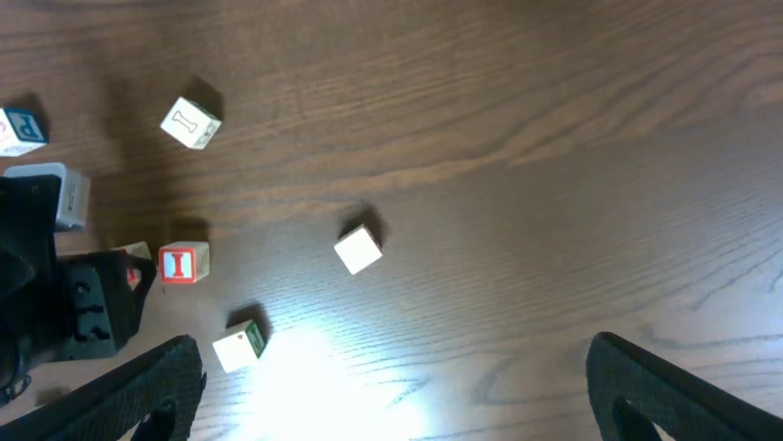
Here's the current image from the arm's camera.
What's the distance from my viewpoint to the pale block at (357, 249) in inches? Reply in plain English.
13.3 inches, roughly.
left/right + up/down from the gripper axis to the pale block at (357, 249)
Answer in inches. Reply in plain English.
Move the gripper 1.1 inches left and 3.6 inches down.
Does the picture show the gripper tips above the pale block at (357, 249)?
No.
